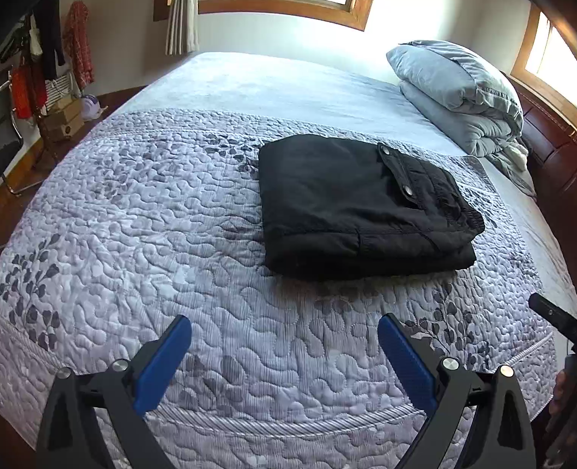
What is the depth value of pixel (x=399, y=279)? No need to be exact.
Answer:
29 centimeters.
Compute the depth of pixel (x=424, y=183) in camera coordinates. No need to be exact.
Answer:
31 centimeters.
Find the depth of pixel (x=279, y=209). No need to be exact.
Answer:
24 centimeters.
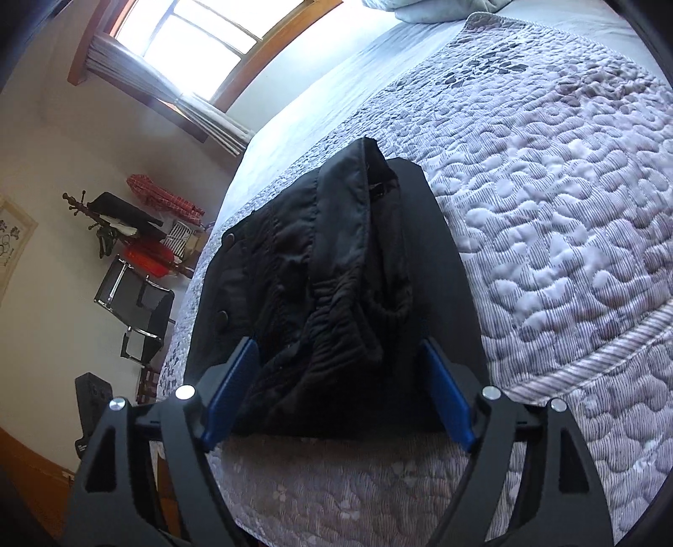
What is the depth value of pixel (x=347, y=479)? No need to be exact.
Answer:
16 centimeters.
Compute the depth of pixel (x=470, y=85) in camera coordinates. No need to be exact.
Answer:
26 centimeters.
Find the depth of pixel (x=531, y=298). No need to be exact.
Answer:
13 centimeters.
